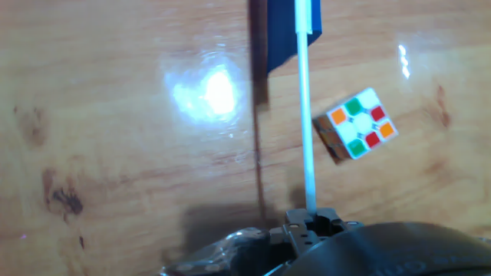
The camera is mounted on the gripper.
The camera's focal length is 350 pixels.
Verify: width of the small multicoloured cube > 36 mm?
yes

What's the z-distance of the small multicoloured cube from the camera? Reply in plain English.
The depth is 344 mm.

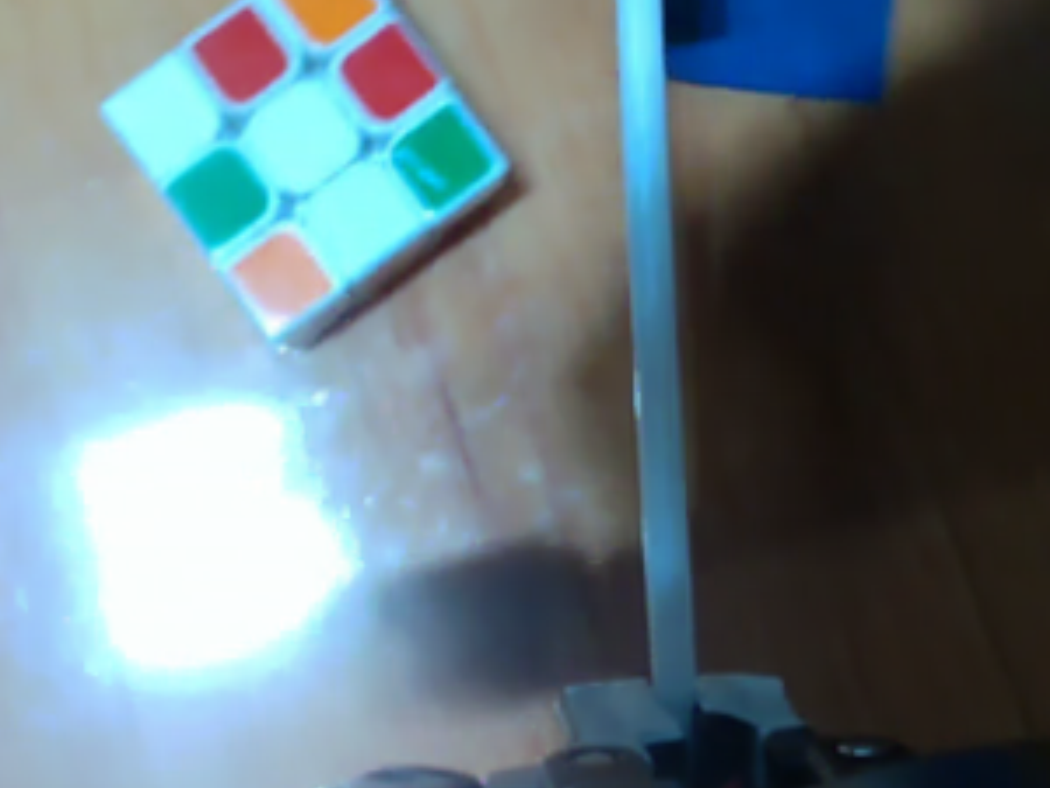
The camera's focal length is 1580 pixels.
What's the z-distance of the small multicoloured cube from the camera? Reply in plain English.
The depth is 291 mm.

